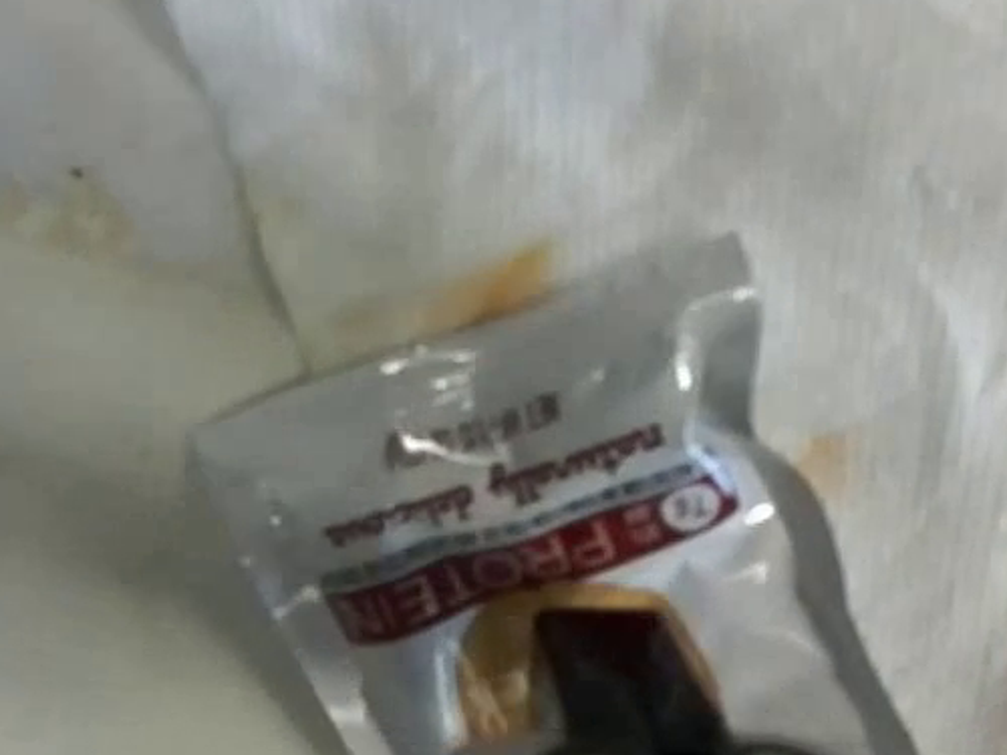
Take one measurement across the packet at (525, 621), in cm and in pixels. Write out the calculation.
True span ≈ 6.7 cm
Opposite edges: (317, 693), (820, 521)
Span in pixels = √((820 − 317)² + (693 − 521)²) = 532 px
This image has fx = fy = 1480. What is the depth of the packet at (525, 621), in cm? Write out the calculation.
Distance from the camera = focal length × true span ÷ span in pixels = 1480 × 6.7 ÷ 532 = 18.6 cm
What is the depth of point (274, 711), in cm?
21.0
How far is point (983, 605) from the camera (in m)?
0.182
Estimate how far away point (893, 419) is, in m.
0.173
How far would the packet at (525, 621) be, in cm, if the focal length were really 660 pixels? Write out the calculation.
Distance from the camera = focal length × true span ÷ span in pixels = 660 × 6.7 ÷ 532 = 8.3 cm
